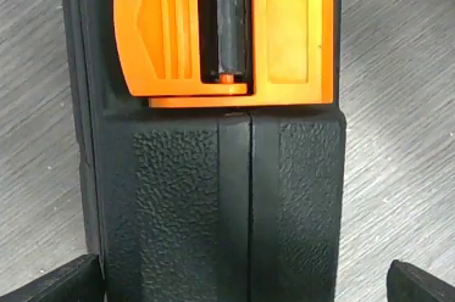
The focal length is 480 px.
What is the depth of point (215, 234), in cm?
12.1
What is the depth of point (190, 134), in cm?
10.8
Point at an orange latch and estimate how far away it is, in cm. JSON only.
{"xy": [160, 43], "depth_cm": 10.1}
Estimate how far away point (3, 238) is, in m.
0.246
